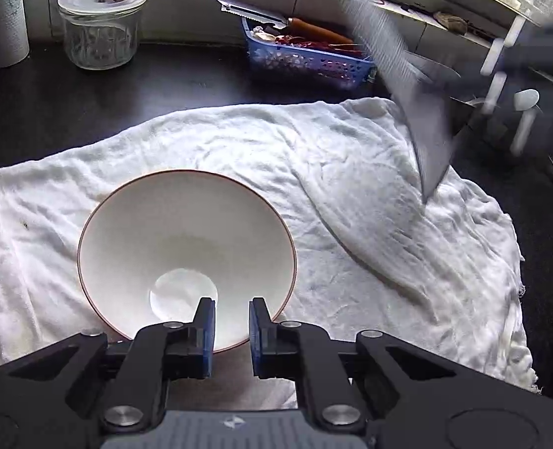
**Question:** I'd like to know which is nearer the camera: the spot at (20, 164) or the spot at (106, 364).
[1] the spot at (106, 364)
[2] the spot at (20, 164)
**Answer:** 1

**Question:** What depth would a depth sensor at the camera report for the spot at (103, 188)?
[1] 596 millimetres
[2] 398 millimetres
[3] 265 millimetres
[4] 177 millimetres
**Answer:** 3

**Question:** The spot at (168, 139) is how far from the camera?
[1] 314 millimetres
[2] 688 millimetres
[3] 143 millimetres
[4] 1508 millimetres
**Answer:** 1

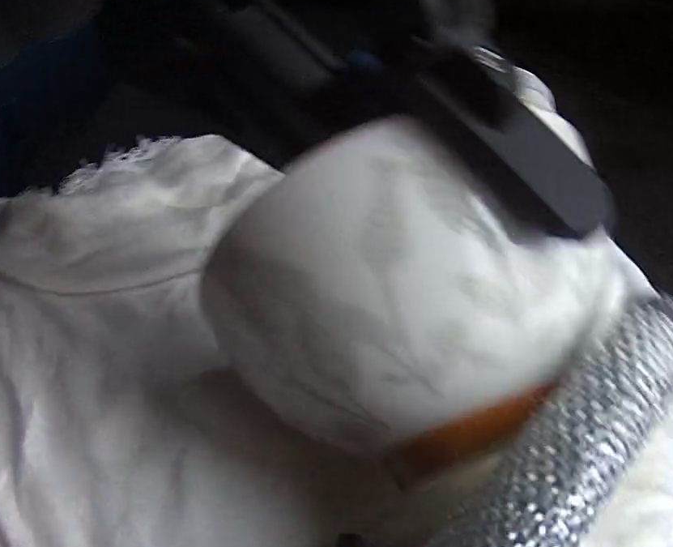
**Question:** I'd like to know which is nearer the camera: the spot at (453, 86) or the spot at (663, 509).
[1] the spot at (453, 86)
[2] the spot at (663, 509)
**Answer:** 1

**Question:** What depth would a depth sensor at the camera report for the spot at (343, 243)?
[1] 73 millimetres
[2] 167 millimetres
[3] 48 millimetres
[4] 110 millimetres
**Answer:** 4

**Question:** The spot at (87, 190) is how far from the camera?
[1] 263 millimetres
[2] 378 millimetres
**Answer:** 1

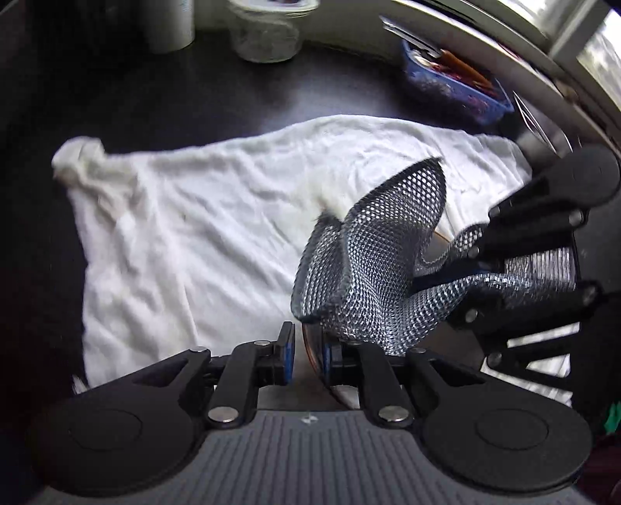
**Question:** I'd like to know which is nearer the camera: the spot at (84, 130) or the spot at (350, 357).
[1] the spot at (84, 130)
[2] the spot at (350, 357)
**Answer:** 2

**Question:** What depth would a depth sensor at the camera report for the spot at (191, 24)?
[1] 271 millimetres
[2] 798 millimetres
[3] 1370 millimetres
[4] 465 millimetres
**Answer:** 1

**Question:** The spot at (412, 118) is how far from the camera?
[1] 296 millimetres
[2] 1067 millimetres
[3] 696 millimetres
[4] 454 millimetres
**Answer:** 1

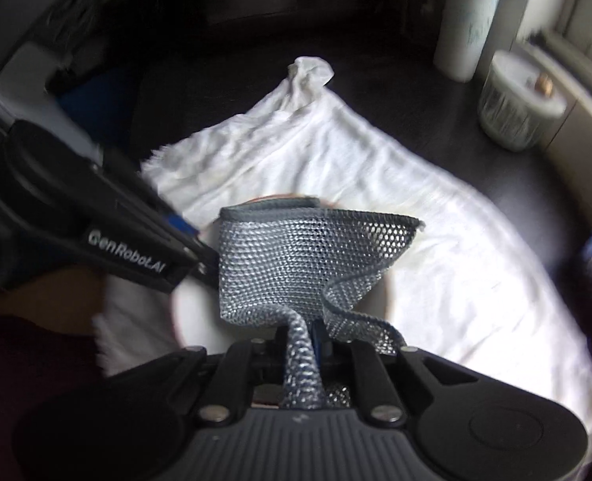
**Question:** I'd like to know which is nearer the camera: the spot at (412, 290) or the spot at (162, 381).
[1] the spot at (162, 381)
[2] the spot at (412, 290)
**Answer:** 1

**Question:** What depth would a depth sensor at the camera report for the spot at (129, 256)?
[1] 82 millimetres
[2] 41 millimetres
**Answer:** 1

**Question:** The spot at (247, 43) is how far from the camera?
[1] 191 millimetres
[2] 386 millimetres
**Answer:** 2

